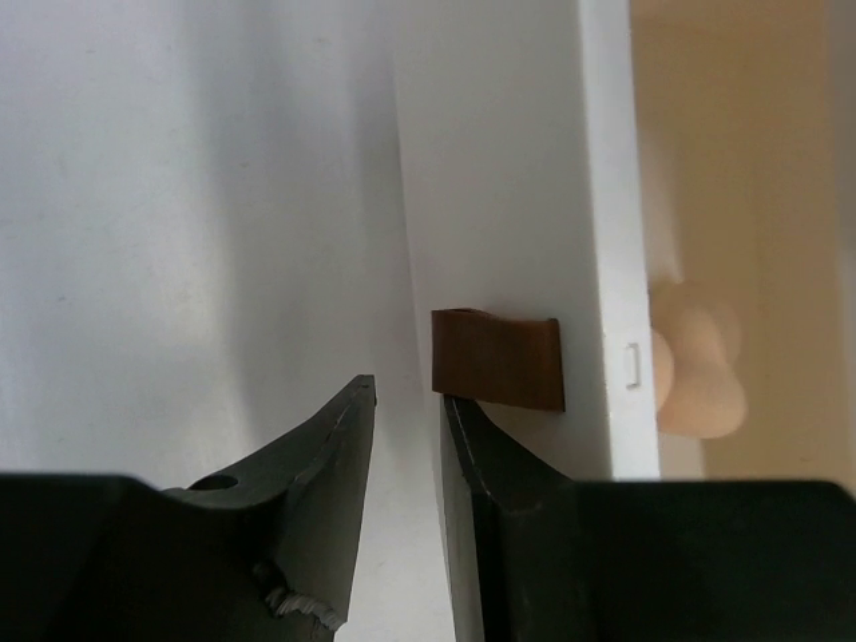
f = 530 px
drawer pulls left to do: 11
Any idea how wide the brown handle at column 498, row 359 is? Tell me briefly.
Close to 0.8 in.
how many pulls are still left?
11 drawer pulls
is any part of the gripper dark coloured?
yes, it's dark
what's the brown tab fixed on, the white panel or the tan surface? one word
panel
If I'm looking through this camera, how far away is the brown handle at column 498, row 359? Answer in a sentence.
That's 4.6 in.
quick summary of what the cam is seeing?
A dark two-finger gripper is by a brown tab on a white drawer-like front, with smooth rounded tan objects behind it.
